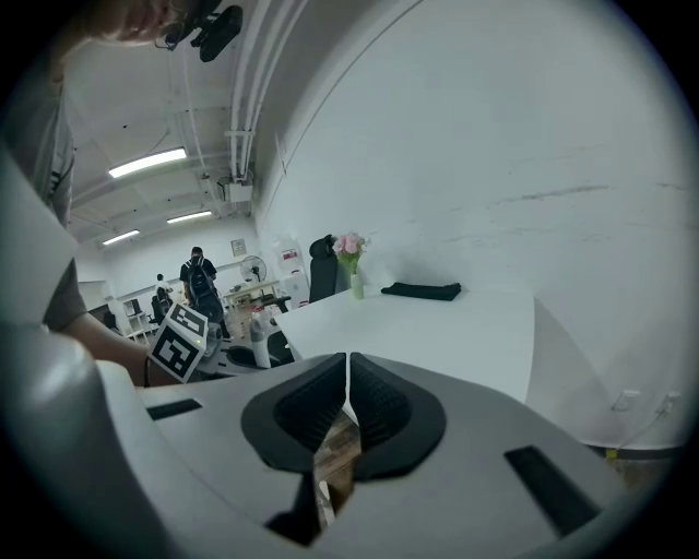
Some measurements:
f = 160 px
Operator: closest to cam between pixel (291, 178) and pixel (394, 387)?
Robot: pixel (394, 387)
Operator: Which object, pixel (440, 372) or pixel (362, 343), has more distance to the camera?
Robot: pixel (362, 343)
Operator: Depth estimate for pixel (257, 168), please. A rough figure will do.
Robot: approximately 295 centimetres
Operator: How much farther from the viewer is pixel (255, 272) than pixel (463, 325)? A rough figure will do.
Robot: approximately 370 centimetres
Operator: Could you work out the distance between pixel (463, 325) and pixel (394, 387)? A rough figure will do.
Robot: approximately 42 centimetres
